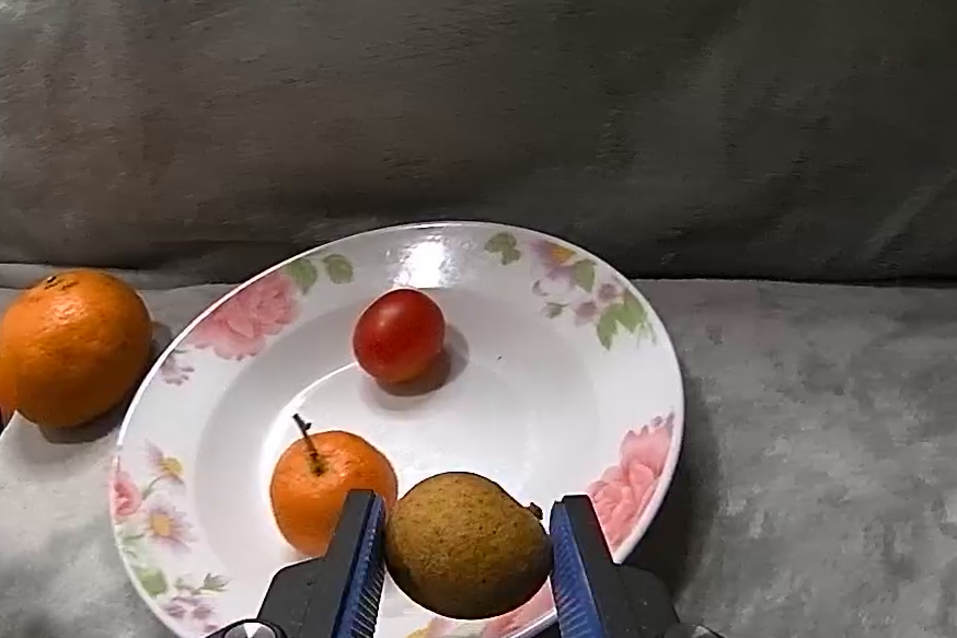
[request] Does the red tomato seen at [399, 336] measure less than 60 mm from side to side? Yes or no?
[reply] yes
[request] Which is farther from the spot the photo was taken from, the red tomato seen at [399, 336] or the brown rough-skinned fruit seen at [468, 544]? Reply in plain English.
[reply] Of the pair the red tomato seen at [399, 336] and the brown rough-skinned fruit seen at [468, 544], the one farther out is the red tomato.
